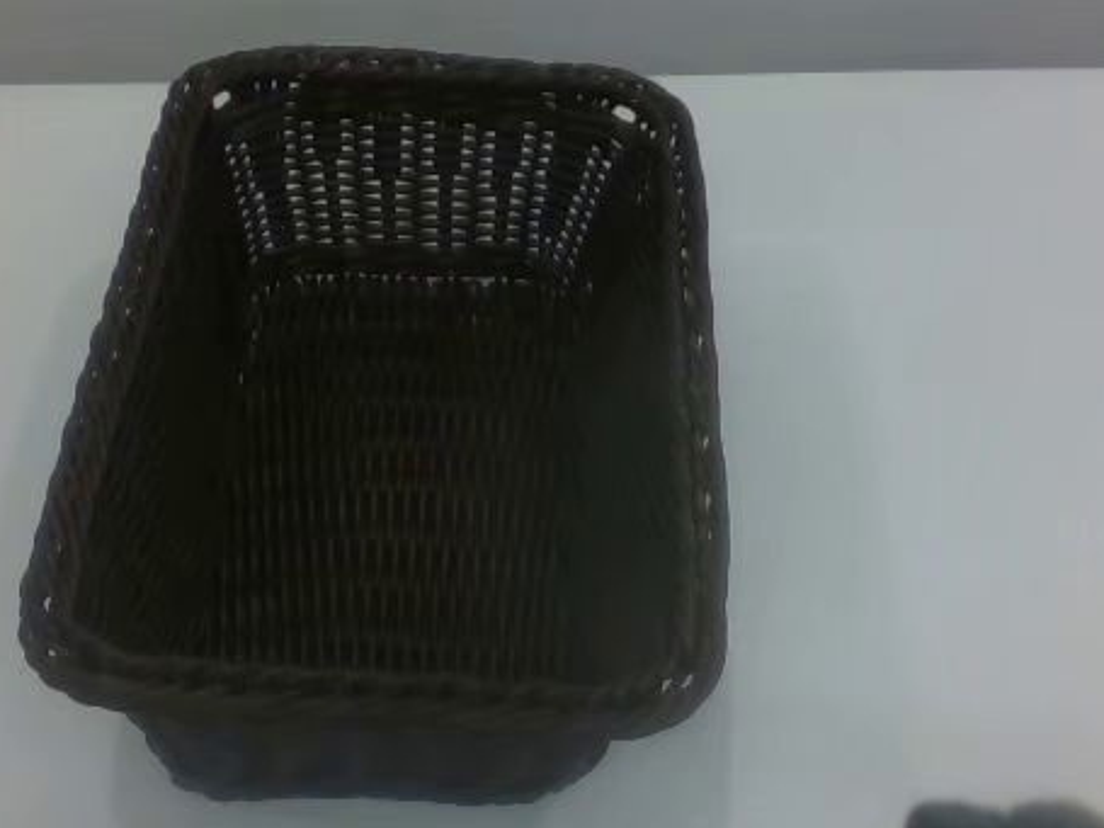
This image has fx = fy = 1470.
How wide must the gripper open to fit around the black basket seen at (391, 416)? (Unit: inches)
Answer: It measures about 7.9 in.
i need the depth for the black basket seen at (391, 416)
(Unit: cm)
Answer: 57.4 cm or so.
